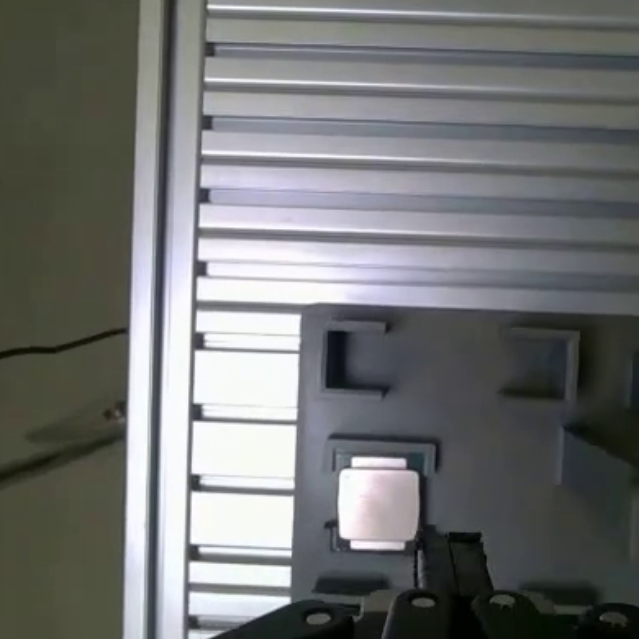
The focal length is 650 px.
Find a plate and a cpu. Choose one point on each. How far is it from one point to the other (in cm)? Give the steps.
Plate: pixel (495, 454), depth: about 35.0 cm
Cpu: pixel (376, 507), depth: about 33.6 cm
Offset in the image plane: about 6.9 cm
Depth offset = 35.0 - 33.6 = 1.4 cm
Straight-line distance = sqrt(offset in the image plane^2 + depth offset^2) = sqrt(6.9^2 + 1.4^2) = 7.0 cm
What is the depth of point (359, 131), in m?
0.352
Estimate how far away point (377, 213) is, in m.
0.352
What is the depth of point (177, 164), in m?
0.353
